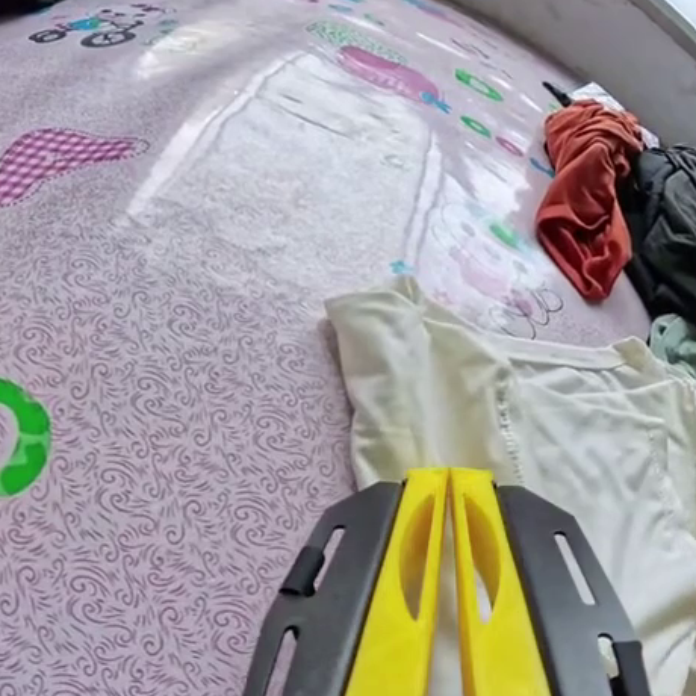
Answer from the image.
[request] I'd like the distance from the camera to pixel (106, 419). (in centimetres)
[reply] 19 centimetres
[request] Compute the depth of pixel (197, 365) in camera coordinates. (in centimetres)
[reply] 22 centimetres
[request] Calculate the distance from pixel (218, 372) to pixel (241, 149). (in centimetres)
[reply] 23 centimetres
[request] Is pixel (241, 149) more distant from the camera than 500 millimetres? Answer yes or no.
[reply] no
